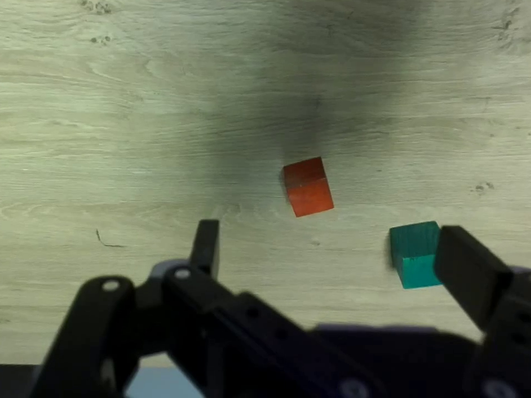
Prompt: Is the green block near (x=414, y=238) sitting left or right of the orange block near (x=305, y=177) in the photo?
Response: right

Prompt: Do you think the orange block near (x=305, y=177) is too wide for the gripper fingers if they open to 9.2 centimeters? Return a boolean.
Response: False

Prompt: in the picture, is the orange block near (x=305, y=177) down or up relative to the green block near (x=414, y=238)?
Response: up

